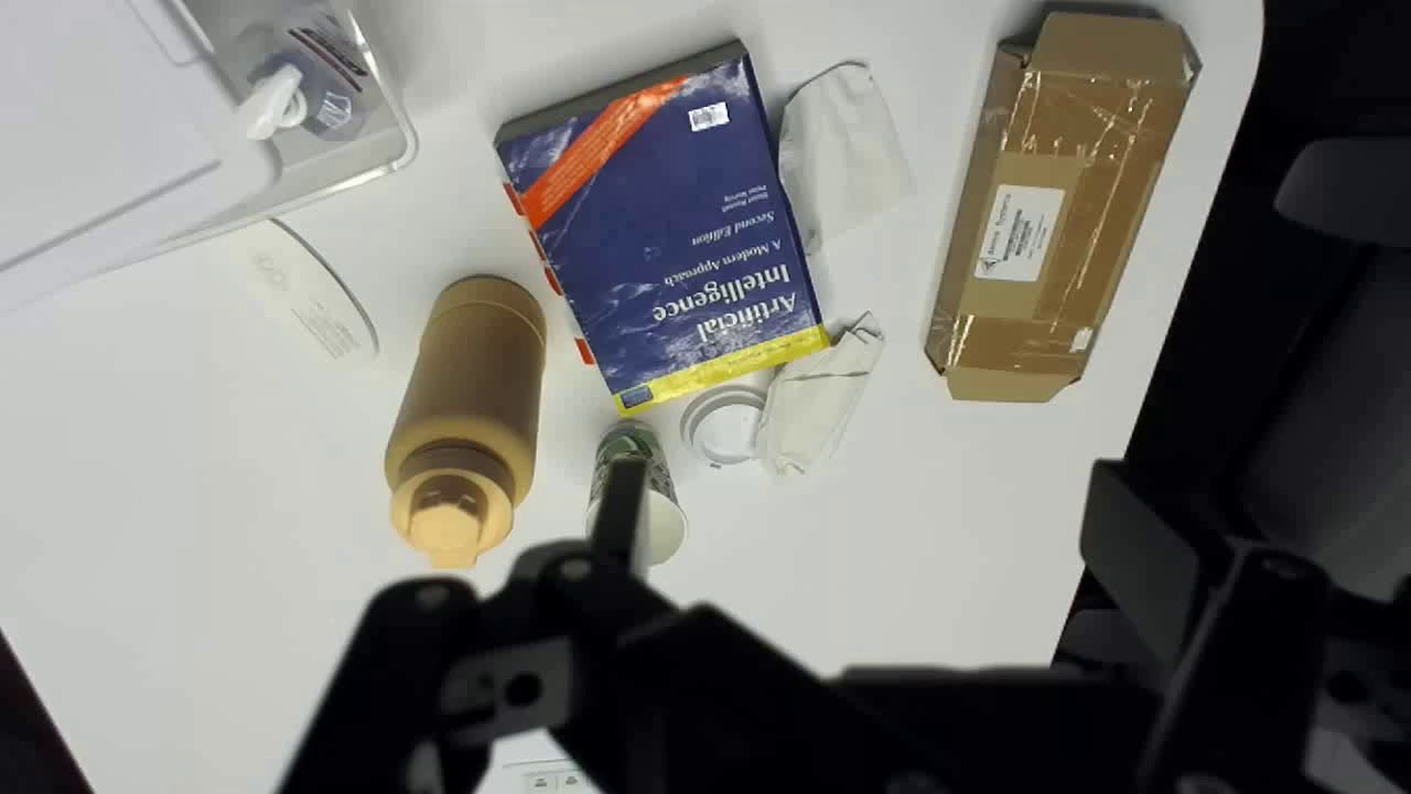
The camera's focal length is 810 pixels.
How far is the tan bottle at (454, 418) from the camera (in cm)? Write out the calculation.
Actual size: about 8.8 cm
Edges: (404, 402), (535, 444)
Size in the image = sqrt((535 - 404)^2 + (444 - 402)^2) = 138 px
Depth = focal length * actual size / size in the image = 810 * 8.8 / 138 = 51.7 cm
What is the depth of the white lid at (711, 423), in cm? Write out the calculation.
Actual size: about 7.0 cm
Edges: (682, 419), (757, 431)
Size in the image = sqrt((757 - 682)^2 + (431 - 419)^2) = 76 px
Depth = focal length * actual size / size in the image = 810 * 7.0 / 76 = 74.6 cm
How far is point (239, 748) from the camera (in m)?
0.933
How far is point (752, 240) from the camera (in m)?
0.612
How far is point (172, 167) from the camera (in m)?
0.445
